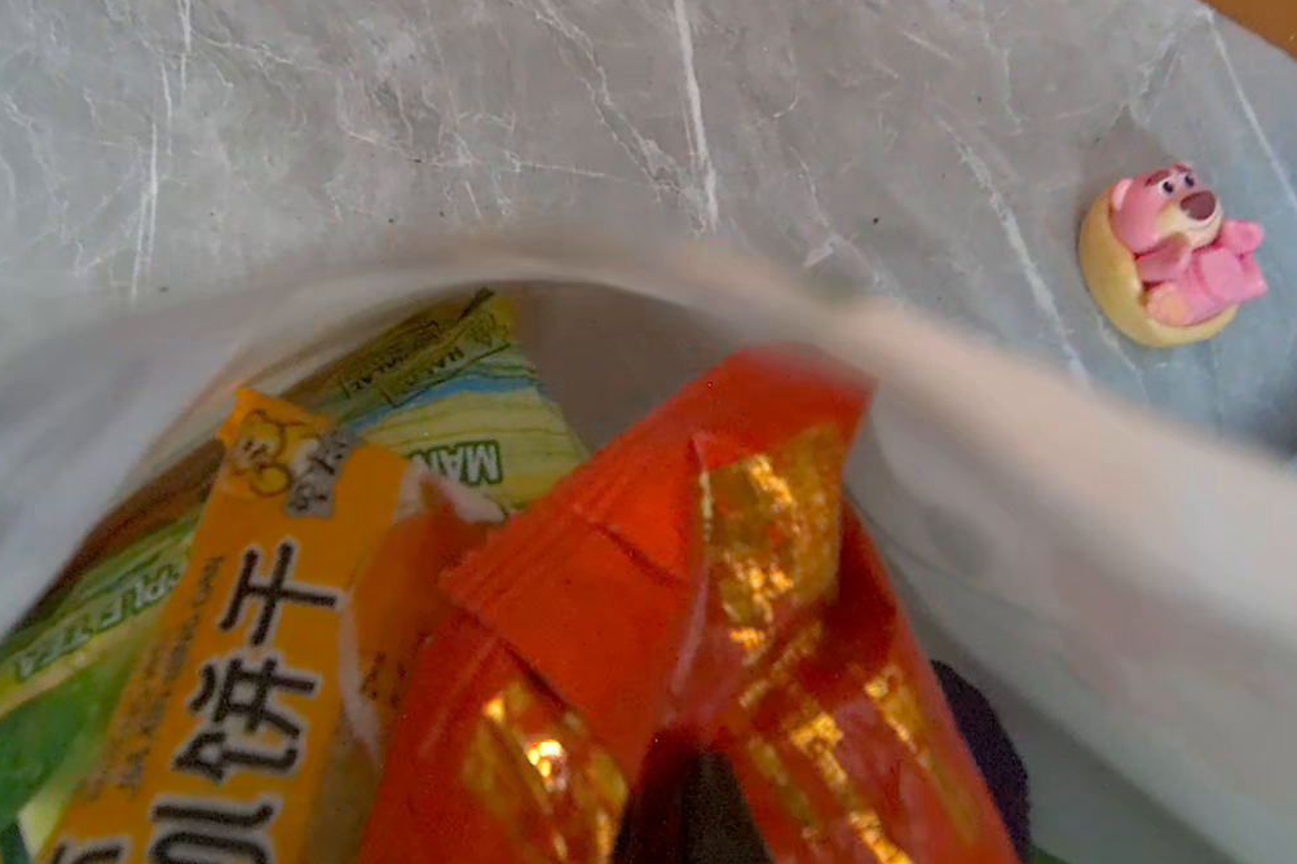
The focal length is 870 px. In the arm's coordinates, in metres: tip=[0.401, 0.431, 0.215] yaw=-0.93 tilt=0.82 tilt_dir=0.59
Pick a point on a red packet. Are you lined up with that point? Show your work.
Red packet: at (746, 576)
Going straight down, the gripper lands at: (605, 802)
Offset right in the picture: about 0.016 m
Offset up in the picture: about 0.022 m
Picture right, in the arm's axes = (cos(yaw), sin(yaw)) = (cos(-0.93), sin(-0.93)) = (0.598, -0.802)
Picture up, in the arm's axes = (-sin(yaw), cos(yaw)) = (0.802, 0.598)
Move = offset right * picture right + offset up * picture up = 0.016 * (0.598, -0.802) + 0.022 * (0.802, 0.598) = (0.027, 0.000) m
Goal = tip + move = (0.401, 0.431) + (0.027, 0.000) = (0.428, 0.431) m
Distance to move = sqrt(0.027^2 + 0.000^2) = 0.027 m
Lined up (within 0.02 m)? 0.027 >= 0.02, so no
